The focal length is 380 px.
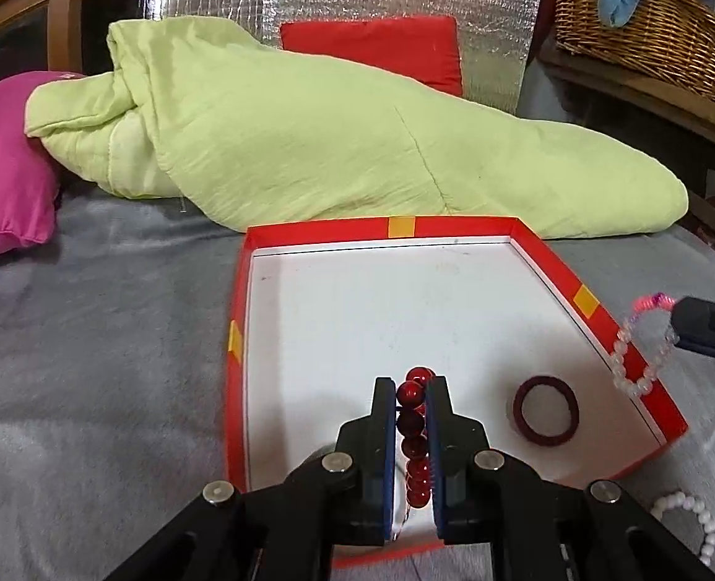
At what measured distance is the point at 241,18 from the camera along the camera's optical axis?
26.93 inches

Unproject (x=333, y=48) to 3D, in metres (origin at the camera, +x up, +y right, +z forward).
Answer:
(0.530, -0.068, 0.714)

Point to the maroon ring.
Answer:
(545, 411)

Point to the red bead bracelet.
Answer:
(413,437)

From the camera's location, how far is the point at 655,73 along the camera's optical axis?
45.9 cm

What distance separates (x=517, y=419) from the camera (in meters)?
0.201

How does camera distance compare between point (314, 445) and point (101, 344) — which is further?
point (101, 344)

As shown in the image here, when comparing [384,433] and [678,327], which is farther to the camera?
[678,327]

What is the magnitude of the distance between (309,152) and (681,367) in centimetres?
39.2

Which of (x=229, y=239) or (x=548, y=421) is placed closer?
(x=548, y=421)

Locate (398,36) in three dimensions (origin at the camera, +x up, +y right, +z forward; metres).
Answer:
(0.573, 0.076, 0.715)

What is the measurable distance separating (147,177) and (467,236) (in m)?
0.324

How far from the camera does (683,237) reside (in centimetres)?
43.5

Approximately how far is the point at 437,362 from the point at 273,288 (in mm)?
140

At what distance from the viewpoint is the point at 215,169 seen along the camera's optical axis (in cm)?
30.9

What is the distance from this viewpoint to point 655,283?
343 mm

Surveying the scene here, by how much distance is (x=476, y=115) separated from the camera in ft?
1.220

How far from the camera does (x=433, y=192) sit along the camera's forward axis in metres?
0.365

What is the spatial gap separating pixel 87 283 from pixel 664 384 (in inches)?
20.76
